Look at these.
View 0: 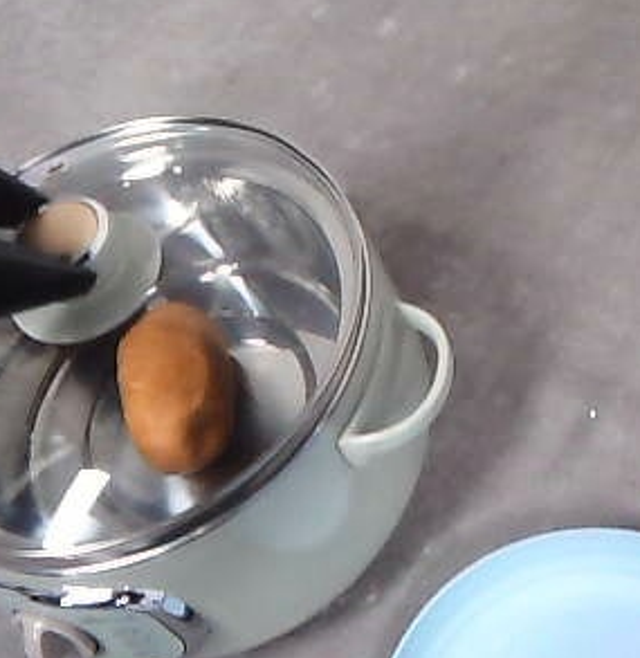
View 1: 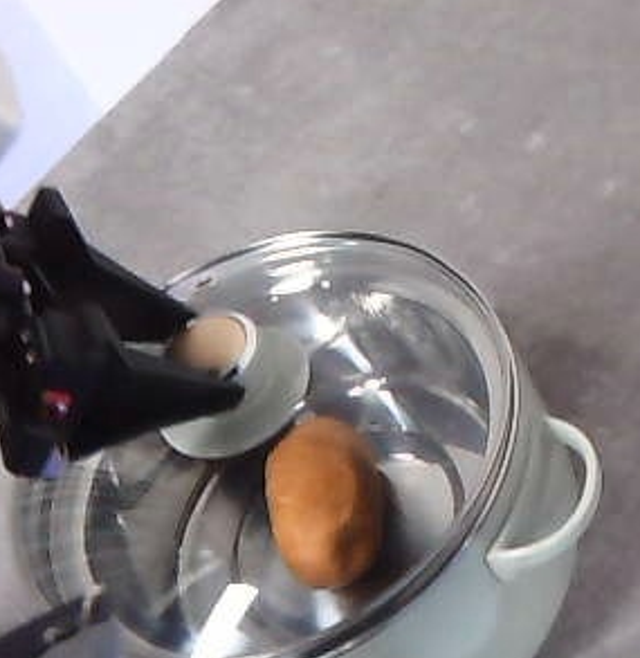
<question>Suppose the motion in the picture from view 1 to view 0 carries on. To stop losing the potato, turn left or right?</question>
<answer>left</answer>
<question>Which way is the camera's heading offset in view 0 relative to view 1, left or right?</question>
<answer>right</answer>
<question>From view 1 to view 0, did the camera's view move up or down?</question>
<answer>down</answer>
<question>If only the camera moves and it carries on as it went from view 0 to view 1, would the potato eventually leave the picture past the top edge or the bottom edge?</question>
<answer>the bottom edge</answer>
